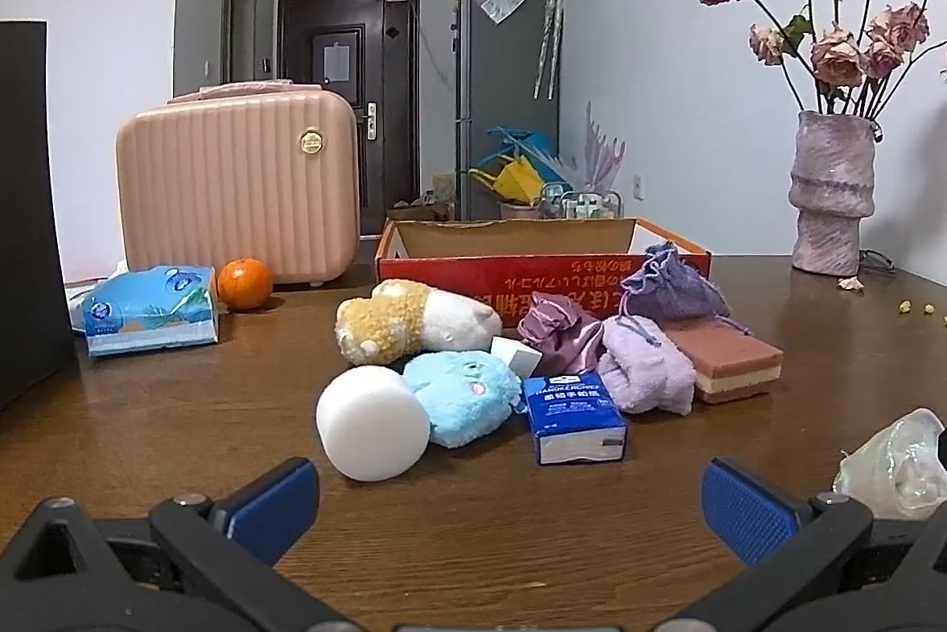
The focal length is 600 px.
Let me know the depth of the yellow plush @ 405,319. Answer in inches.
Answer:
19.0 in
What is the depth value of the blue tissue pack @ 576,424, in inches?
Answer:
13.5 in
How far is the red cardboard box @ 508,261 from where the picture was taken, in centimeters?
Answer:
55.5 cm
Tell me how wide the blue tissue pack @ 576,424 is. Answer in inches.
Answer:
2.2 in
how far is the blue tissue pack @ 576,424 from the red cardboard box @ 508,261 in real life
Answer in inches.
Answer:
9.6 in
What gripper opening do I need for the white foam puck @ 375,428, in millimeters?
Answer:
58 mm
